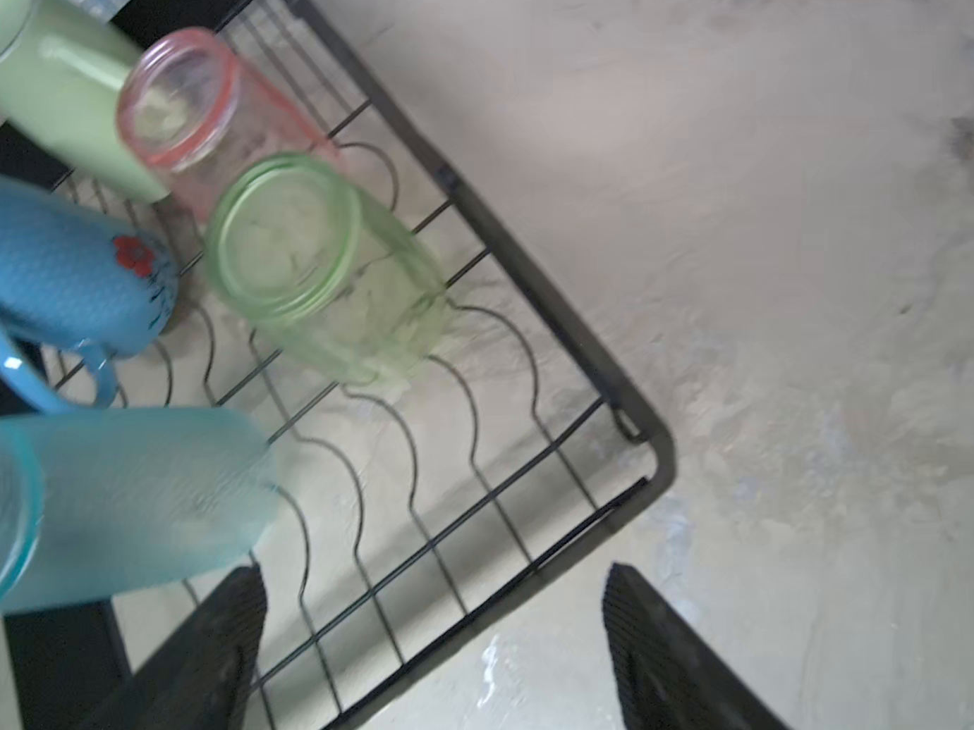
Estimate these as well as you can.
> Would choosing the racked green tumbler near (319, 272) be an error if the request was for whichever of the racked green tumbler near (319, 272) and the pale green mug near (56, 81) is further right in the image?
no
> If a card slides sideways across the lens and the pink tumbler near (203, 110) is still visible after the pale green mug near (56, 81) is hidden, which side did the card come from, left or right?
left
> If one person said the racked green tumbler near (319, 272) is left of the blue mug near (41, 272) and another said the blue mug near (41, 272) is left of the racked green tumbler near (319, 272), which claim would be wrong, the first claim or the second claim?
the first claim
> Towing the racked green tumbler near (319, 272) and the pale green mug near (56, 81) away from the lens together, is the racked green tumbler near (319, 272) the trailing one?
yes
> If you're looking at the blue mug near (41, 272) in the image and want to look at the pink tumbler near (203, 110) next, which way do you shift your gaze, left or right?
right
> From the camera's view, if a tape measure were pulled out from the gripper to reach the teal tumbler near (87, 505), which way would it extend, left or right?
left
